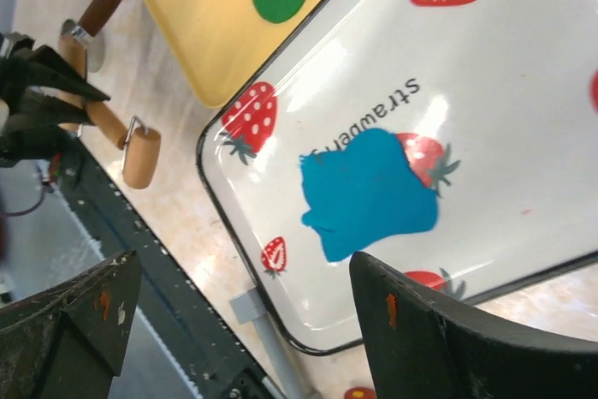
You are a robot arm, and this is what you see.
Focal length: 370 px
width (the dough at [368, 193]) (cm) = 10
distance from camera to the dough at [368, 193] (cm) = 32
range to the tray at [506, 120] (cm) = 25
